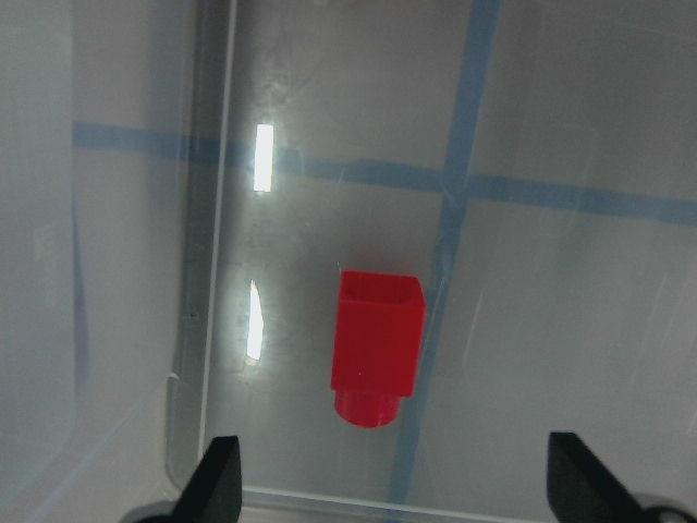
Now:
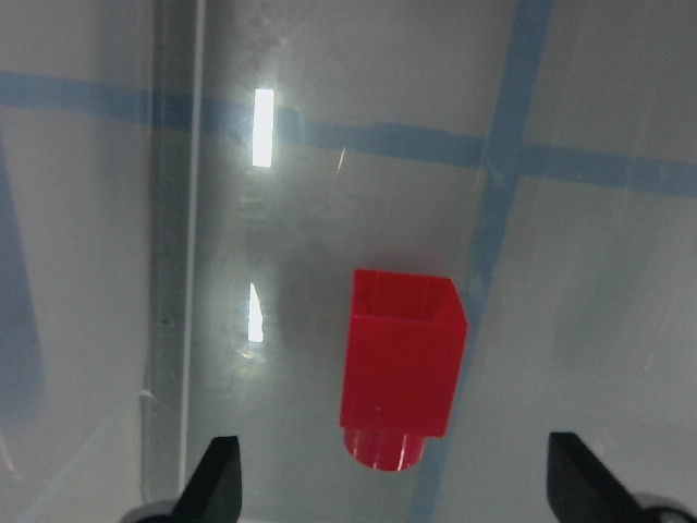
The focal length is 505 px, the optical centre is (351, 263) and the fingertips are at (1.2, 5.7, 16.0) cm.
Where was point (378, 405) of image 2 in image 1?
[360, 371]
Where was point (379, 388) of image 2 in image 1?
[360, 357]
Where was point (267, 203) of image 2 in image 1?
[275, 220]
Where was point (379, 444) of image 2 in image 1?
[362, 403]
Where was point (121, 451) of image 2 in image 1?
[150, 425]
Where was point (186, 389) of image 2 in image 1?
[207, 371]
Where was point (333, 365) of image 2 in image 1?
[327, 349]
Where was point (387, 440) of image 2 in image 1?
[367, 400]
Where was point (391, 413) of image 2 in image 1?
[370, 376]
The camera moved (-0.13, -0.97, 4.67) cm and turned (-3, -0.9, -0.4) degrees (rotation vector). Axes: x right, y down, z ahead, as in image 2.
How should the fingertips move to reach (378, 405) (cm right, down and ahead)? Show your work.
In image 1: (360, 371)
Lens distortion: small
Without the rotation = (360, 371) rotated by (3, 0.9, 0.4) degrees = (367, 344)
Shift in y = 344 - 405 = -61 px
Pixels from centre = 344 - 263 = 81 px
Depth = (focal length * move down - pixels from centre * move ahead) / shift = (505 * (-0.97) - 81 * 4.67) / (-61) = (-489.85 - 378.27) / (-61) = -868.12 / (-61) = 14.2 cm
Right of the camera = (x - centre x) * depth / focal length = (378 - 351) * 14.2 / 505 = 0.8 cm
Down from the camera = (y - centre y) * depth / focal length = (405 - 263) * 14.2 / 505 = 4.0 cm
Offset = (right, down, depth) - fingertips = (0.8, 4.0, 14.2) - (1.2, 5.7, 16.0) = (-0.4, -1.7, -1.8) cm
If I closed now, would that point be between the fingertips? no
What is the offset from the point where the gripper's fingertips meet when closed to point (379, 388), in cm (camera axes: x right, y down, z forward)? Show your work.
In image 1: (360, 357)
Lens distortion: small
Without the rotation = (360, 357) rotated by (3, 0.9, 0.4) degrees = (367, 330)
Shift in y = 330 - 388 = -58 px
Pixels from centre = 330 - 263 = 67 px
Depth = (focal length * move down - pixels from centre * move ahead) / shift = (505 * (-0.97) - 67 * 4.67) / (-58) = (-489.85 - 312.89) / (-58) = -802.74 / (-58) = 13.8 cm
Right of the camera = (x - centre x) * depth / focal length = (379 - 351) * 13.8 / 505 = 0.8 cm
Down from the camera = (y - centre y) * depth / focal length = (388 - 263) * 13.8 / 505 = 3.4 cm
Offset = (right, down, depth) - fingertips = (0.8, 3.4, 13.8) - (1.2, 5.7, 16.0) = (-0.4, -2.3, -2.2) cm
If I closed now, would that point be between the fingertips? no
